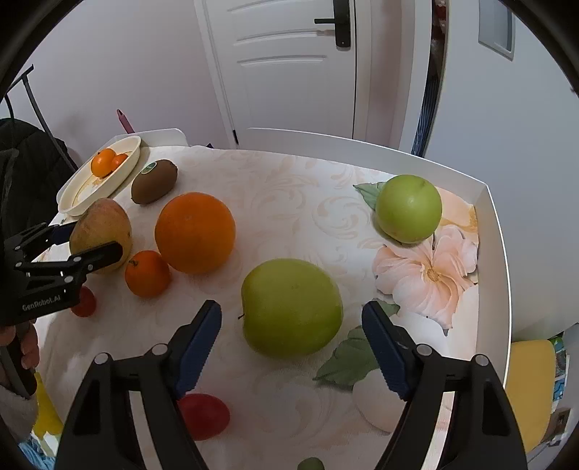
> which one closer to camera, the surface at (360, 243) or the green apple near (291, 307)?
Of the surface at (360, 243) and the green apple near (291, 307), the camera is closer to the green apple near (291, 307).
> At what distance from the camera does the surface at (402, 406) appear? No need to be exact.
Measured from the camera, the surface at (402, 406) is 91 millimeters away.
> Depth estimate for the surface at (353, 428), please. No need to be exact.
From the viewpoint of this photo, the surface at (353, 428) is 89 millimeters away.
